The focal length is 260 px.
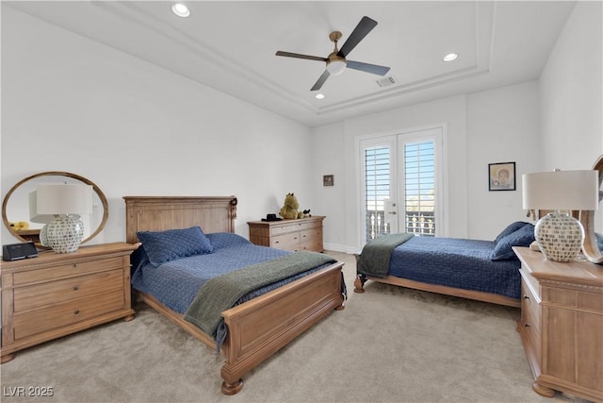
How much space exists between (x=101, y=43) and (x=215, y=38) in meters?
1.25

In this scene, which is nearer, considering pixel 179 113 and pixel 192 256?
pixel 192 256

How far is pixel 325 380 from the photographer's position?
1704mm

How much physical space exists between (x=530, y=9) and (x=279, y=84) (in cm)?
286

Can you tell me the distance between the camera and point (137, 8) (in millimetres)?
2305

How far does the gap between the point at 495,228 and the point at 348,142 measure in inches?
118

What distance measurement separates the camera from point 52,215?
99.0 inches

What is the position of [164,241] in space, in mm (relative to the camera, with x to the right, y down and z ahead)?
(-1470, 424, 2758)

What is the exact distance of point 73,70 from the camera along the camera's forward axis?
2.61 m

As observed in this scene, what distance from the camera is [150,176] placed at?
3.19 m

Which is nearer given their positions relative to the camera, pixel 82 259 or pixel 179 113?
pixel 82 259

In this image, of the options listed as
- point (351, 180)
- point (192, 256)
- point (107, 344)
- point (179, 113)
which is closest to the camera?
point (107, 344)

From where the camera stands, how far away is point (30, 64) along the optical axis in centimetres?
238

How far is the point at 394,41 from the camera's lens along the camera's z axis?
9.27 feet

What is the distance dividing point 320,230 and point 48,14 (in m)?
4.71

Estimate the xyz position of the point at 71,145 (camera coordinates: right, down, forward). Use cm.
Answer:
(-232, -56, 259)

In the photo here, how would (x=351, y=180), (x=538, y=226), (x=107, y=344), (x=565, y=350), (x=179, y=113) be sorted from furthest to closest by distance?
(x=351, y=180)
(x=179, y=113)
(x=107, y=344)
(x=538, y=226)
(x=565, y=350)

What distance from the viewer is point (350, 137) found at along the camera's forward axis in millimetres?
5395

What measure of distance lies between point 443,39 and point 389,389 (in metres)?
3.33

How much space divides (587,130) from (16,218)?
5.01 metres

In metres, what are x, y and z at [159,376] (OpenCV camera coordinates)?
(-0.97, 1.19, 1.76)

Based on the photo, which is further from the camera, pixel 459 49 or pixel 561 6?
pixel 459 49

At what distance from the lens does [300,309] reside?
2248mm
